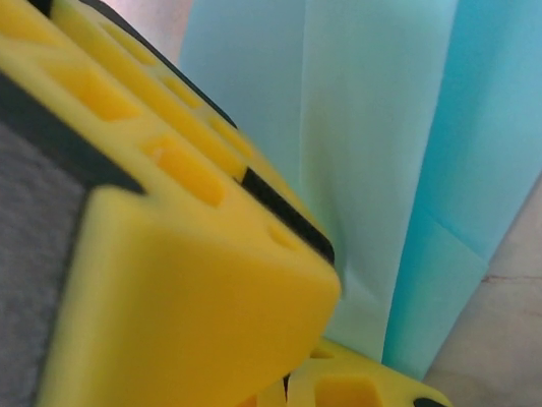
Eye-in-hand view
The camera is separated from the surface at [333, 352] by 78 mm.
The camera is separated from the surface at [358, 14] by 73 mm.
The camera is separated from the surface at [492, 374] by 64 mm.
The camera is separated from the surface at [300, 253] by 50 mm.
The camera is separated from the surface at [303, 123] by 85 mm.
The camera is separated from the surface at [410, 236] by 71 mm.
